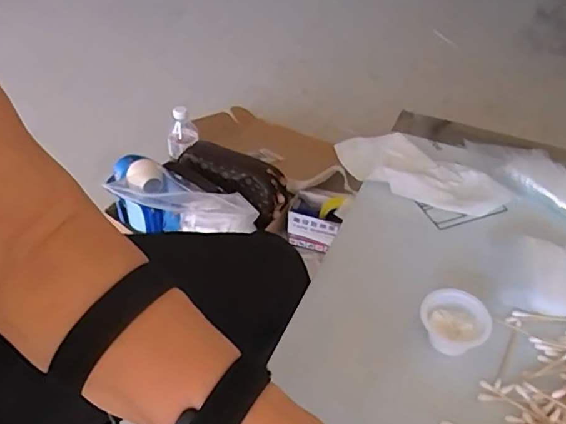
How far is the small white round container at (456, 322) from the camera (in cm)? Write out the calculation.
Edge pixels: (421, 321), (492, 321)
Physical size ≈ 5.8 cm
Size in pixels = 492 − 421 = 71 px
Focal length ≈ 490 px
Distance from the camera = focal length × physical size / size in pixels = 490 × 5.8 / 71 = 40.0 cm
